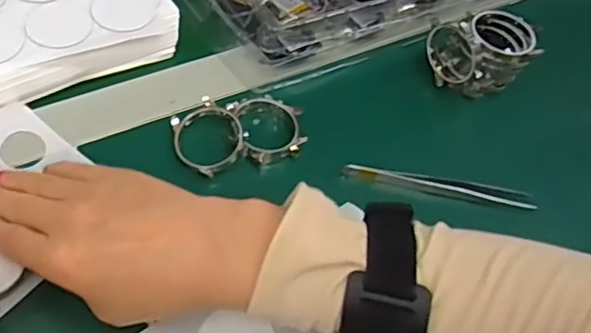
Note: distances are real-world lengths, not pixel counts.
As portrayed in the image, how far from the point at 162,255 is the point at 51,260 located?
0.191 ft

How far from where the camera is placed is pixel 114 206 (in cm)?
29.7

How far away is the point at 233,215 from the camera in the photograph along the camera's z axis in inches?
11.18

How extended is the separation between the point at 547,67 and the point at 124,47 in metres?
0.464

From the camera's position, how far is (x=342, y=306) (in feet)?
0.899

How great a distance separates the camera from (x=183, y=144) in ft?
1.336

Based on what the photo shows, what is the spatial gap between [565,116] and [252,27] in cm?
40.1

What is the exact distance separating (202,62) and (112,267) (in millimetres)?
210

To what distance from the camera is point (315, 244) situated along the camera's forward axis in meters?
0.272

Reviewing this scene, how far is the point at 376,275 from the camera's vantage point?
272 mm

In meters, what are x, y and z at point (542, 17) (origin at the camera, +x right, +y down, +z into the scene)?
(0.251, -0.157, 0.664)

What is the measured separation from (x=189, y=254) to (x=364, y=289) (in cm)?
7.8

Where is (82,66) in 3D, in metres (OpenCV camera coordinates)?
(-0.148, -0.069, 0.400)

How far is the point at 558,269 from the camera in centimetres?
27.9

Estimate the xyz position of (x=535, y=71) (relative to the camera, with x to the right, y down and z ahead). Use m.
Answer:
(0.249, -0.103, 0.682)

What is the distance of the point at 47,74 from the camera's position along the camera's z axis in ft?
1.261

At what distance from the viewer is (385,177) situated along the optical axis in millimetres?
415

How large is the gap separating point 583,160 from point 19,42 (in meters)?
0.582
